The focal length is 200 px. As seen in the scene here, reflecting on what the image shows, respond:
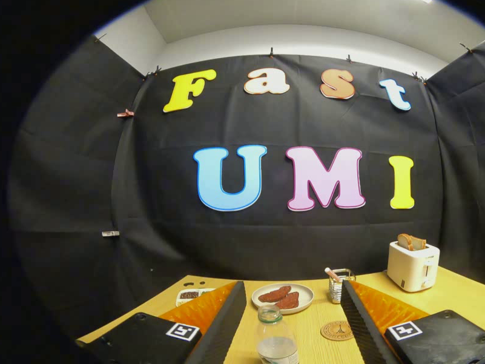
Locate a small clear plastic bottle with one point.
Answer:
(277,344)

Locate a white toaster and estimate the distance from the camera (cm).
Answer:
[413,265], 37.1 cm

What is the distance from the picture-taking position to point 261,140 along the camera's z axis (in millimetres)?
853

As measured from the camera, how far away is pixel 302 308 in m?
0.401

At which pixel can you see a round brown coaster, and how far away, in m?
[336,330], 0.276 m

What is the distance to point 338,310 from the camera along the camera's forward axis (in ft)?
1.207

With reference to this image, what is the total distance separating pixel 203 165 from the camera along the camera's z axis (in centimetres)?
86.6

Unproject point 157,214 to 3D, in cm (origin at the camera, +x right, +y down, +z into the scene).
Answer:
(-41.8, 15.8, 88.1)

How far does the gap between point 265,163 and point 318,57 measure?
85.5 cm

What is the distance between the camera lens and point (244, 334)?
32.1 cm

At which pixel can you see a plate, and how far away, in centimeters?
(306, 297), 47.4 centimeters

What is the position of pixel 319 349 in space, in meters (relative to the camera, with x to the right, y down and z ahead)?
(0.114, 0.372, 0.227)

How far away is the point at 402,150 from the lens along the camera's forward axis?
757mm

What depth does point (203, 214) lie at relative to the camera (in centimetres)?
84.0

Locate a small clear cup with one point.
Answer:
(337, 286)

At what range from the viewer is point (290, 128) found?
84.6 cm

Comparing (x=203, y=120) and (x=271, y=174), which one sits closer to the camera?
(x=271, y=174)

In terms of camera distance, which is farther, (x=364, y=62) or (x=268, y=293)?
(x=364, y=62)

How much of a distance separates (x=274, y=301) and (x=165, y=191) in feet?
2.298

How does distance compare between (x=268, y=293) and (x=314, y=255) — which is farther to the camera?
(x=314, y=255)

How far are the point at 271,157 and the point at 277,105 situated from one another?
30.8 centimetres

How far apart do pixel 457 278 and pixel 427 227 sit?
45.9cm
